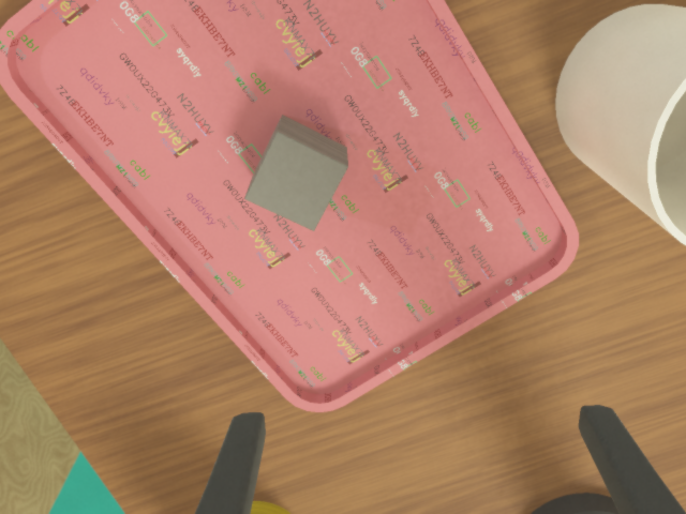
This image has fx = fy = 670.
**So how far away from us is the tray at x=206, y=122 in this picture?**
13.8 inches

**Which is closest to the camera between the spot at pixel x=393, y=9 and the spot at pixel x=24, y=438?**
The spot at pixel x=393, y=9

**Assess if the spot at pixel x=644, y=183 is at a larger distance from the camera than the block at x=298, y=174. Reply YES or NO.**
NO

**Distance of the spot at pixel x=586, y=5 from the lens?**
13.1 inches

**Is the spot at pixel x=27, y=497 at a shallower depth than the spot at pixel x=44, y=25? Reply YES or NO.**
NO

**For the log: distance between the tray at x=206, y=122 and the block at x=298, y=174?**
2.5 inches

